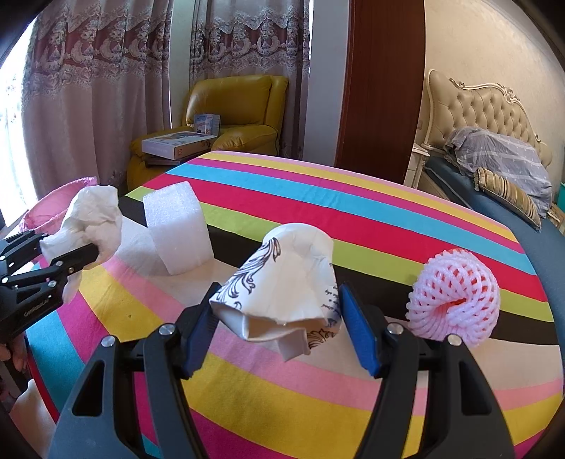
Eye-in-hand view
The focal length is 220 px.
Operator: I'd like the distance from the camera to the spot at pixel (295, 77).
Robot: Around 135.0 cm.
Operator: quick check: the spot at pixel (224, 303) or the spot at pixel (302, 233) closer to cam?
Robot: The spot at pixel (224, 303) is nearer the lens.
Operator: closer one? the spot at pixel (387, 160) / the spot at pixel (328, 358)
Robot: The spot at pixel (328, 358) sits closer.
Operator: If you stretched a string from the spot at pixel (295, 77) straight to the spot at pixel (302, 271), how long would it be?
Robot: Approximately 172.8 cm.
